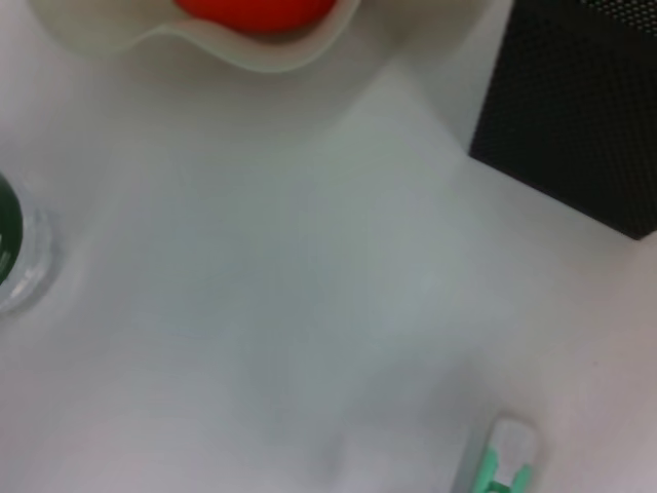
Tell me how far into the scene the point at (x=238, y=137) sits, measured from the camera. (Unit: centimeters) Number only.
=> 26.0
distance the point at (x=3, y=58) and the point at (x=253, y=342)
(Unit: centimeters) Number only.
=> 17.3
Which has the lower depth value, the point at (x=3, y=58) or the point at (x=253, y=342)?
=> point at (x=253, y=342)
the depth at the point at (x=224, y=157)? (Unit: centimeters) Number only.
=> 25.9
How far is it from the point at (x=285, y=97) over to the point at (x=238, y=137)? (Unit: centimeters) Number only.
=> 2.6
